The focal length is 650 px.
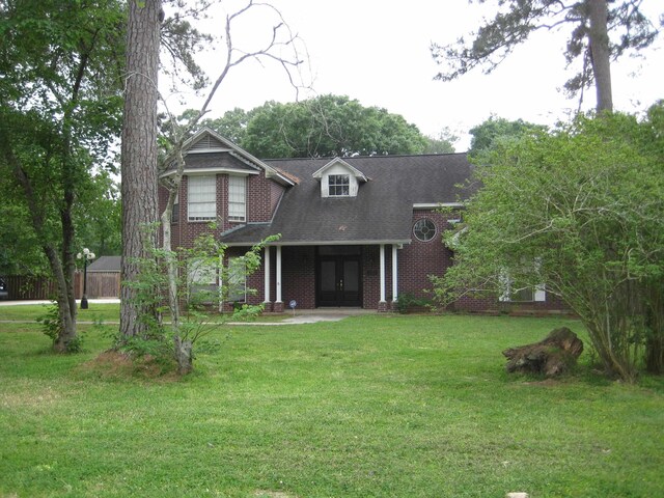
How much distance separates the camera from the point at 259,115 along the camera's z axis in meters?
39.8

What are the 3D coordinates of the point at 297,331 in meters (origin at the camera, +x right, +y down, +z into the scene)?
(-0.86, 2.05, 16.05)

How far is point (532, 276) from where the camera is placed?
335 inches

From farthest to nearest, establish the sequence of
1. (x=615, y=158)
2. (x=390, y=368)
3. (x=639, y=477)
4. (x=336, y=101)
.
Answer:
(x=336, y=101)
(x=390, y=368)
(x=615, y=158)
(x=639, y=477)

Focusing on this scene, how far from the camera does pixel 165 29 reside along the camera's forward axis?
15.9m

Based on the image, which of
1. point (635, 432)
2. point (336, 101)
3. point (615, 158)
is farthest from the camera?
point (336, 101)

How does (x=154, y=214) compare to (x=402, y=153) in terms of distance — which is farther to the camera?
(x=402, y=153)

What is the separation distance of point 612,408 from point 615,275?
1797 mm

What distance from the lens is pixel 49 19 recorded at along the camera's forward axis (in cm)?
1105

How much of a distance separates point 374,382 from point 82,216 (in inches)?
304

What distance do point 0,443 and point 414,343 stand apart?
8920mm

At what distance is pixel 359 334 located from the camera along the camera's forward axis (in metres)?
15.1

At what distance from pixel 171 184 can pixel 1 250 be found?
23.0 feet

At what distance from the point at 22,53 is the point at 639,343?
11.4m

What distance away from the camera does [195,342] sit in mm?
9922

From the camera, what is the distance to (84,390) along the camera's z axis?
842 centimetres

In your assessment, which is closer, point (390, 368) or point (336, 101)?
point (390, 368)

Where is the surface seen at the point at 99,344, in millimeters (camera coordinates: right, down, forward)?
(-4871, 2007, 13500)

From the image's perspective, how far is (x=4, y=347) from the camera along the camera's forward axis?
44.3 feet

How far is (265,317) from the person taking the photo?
21.0m

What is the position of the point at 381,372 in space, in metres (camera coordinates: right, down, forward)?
(0.75, 1.88, 9.78)

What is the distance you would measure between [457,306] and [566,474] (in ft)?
58.5

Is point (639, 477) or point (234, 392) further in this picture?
point (234, 392)
